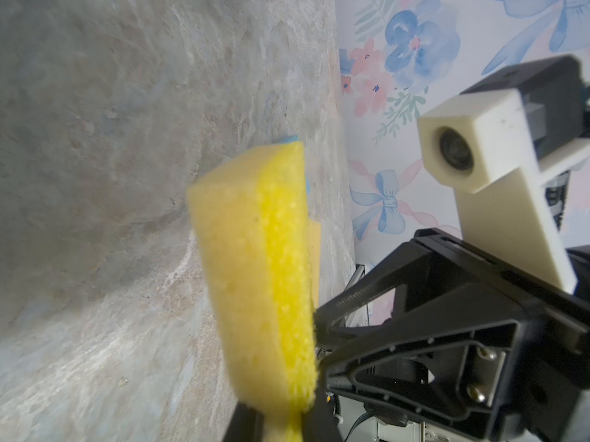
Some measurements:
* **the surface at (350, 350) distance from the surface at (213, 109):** 205 millimetres
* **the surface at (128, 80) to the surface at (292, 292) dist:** 172 millimetres
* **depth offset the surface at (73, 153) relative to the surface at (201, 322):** -77 millimetres
